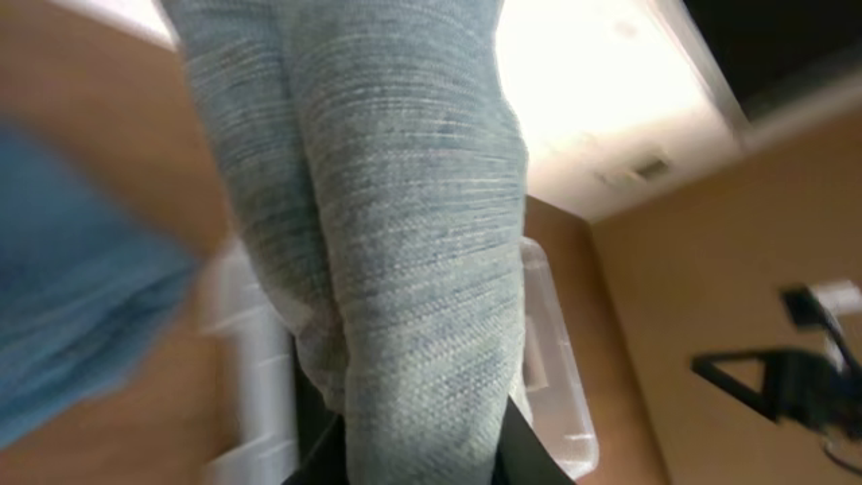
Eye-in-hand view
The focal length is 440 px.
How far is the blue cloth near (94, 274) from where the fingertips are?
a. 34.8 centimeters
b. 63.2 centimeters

a

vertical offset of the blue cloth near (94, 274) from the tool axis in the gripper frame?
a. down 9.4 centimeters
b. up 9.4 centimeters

a

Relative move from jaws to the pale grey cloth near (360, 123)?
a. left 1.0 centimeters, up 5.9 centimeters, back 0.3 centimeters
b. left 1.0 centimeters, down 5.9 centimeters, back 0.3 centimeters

a

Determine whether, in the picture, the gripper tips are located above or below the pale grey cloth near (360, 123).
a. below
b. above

a

